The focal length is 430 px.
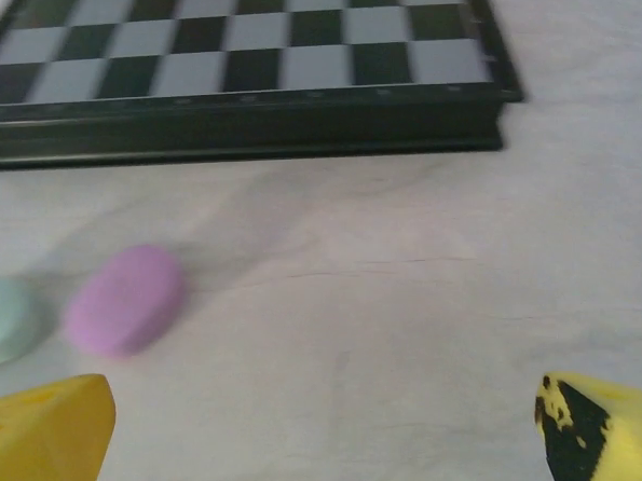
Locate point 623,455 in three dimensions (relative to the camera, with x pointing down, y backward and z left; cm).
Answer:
(3.5, -6.9, -4.9)

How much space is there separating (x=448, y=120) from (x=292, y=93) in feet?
0.312

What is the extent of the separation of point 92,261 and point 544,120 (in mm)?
300

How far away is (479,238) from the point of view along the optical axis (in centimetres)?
23.9

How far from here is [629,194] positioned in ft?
0.817

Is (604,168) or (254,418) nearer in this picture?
(254,418)

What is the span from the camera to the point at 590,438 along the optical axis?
0.076m

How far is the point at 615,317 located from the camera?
0.212m

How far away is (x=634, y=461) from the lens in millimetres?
66

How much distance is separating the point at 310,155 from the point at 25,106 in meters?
0.178

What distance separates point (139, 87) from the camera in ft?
0.848

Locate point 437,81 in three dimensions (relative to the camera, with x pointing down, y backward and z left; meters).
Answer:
(-0.093, -0.247, -0.068)

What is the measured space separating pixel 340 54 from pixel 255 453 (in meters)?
0.228

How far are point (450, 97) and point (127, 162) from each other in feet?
0.682

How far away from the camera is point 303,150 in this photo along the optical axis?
10.70 inches

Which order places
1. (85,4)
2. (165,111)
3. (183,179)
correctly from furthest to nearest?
(85,4)
(183,179)
(165,111)

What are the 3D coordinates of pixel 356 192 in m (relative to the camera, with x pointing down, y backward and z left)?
(-0.029, -0.259, -0.022)

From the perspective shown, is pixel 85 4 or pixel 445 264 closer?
pixel 445 264

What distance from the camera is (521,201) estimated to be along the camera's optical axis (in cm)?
25.1

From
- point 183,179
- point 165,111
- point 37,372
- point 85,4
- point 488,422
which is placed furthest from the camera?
point 85,4

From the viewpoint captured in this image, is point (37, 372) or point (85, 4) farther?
point (85, 4)

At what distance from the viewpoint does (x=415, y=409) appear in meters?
0.195

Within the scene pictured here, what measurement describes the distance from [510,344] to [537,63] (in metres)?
0.222
